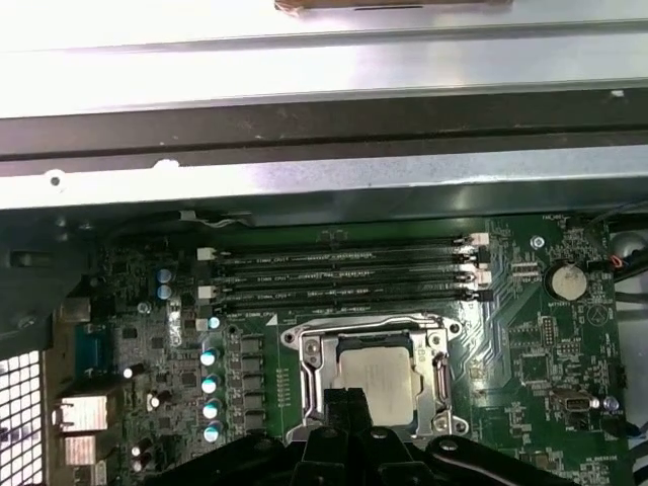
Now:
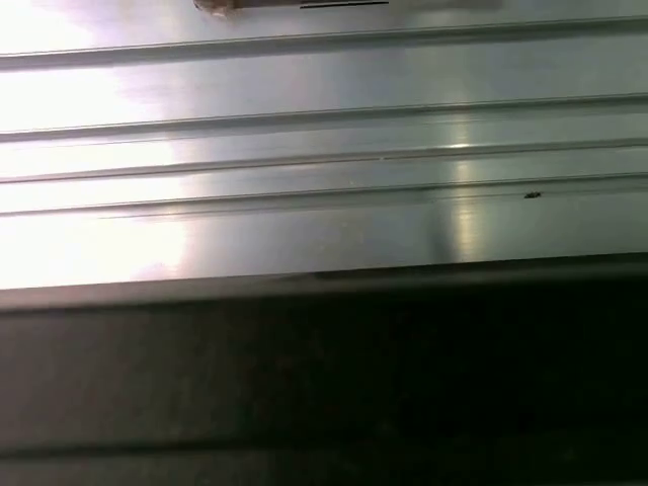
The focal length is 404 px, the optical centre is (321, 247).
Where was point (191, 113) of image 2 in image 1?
[271, 89]
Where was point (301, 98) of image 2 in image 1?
[355, 79]
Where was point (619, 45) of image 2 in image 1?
[595, 41]
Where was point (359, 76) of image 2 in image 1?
[400, 62]
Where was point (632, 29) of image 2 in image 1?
[604, 29]
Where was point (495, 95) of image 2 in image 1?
[502, 78]
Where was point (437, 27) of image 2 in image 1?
[459, 26]
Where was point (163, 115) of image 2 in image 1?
[249, 90]
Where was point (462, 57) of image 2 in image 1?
[477, 48]
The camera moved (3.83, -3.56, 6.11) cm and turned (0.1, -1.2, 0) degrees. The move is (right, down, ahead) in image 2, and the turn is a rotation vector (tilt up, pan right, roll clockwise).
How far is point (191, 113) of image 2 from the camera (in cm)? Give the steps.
Match in image 1: (271, 89)
Lens distortion: small
With the camera's turn undone = (271, 89) rotated by (-0.1, 1.2, 0) degrees = (280, 90)
Parallax in x = 280 - 191 = 89 px
Pixels from centre = 280 - 321 = -41 px
Depth = (focal length * move right - pixels from centre * move ahead) / parallax = (404 * 3.83 - (-41) * 6.11) / 89 = (1547.32 - (-250.51)) / 89 = 1797.83 / 89 = 20.2 cm
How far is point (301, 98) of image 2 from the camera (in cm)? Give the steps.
Match in image 1: (355, 79)
Lens distortion: small
With the camera's turn undone = (355, 79) rotated by (-0.1, 1.2, 0) degrees = (364, 79)
Parallax in x = 364 - 301 = 63 px
Pixels from centre = 364 - 321 = 43 px
Depth = (focal length * move right - pixels from centre * move ahead) / parallax = (404 * 3.83 - 43 * 6.11) / 63 = (1547.32 - 262.73) / 63 = 1284.59 / 63 = 20.4 cm
